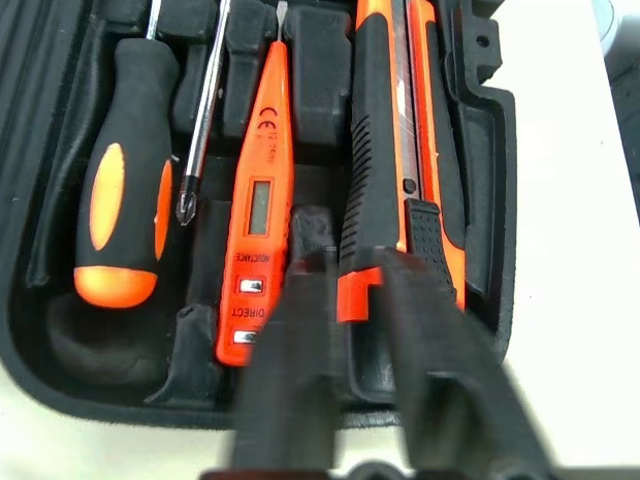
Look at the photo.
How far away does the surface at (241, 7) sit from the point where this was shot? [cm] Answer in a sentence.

In camera coordinates, the surface at (241, 7) has a depth of 13.6cm.

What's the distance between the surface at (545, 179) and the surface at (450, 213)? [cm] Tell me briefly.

Straight-line distance, the surface at (545, 179) to the surface at (450, 213): 6.5cm.

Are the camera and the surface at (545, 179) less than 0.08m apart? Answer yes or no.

no

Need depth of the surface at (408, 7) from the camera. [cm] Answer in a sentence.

The camera is separated from the surface at (408, 7) by 14.3cm.

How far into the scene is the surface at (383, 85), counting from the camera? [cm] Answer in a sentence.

From where the picture was taken, the surface at (383, 85) is about 12.7cm away.

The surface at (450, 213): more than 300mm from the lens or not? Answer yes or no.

no

